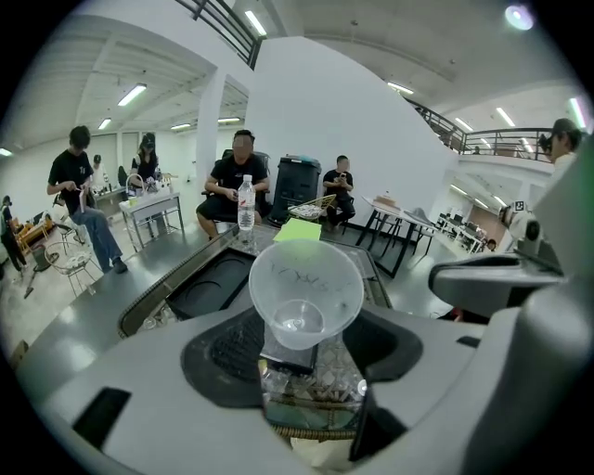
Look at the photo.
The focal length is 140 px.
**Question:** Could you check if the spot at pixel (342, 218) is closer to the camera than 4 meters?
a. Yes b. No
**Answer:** a

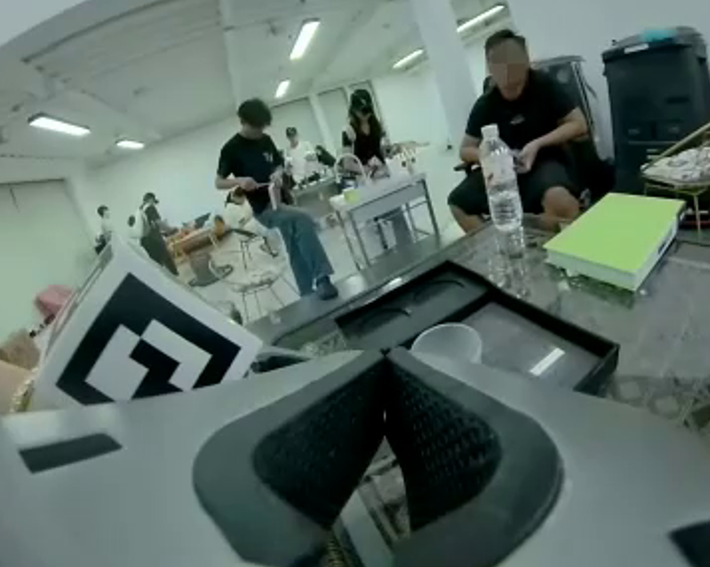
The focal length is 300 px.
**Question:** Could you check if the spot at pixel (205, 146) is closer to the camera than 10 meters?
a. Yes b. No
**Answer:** a

